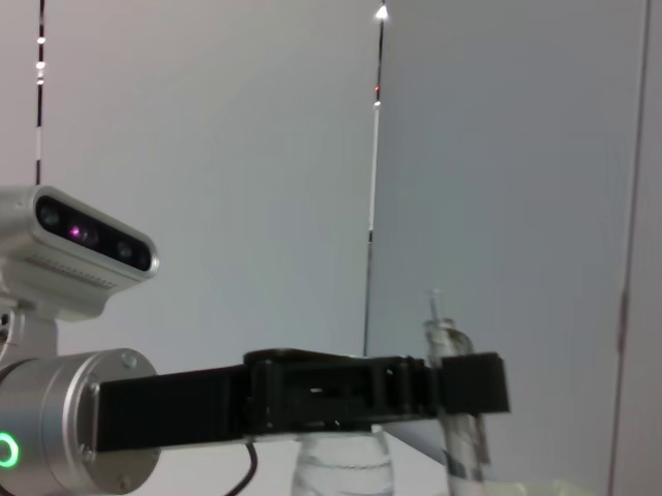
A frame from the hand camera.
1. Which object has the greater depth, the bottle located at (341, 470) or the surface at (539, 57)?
the surface at (539, 57)
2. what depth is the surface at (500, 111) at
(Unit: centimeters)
61.5 cm
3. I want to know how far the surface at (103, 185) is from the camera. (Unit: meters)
0.683 m
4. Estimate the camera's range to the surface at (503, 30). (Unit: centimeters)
61.5 cm
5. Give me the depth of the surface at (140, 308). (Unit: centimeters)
71.5 cm
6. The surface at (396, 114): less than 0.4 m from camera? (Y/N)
N
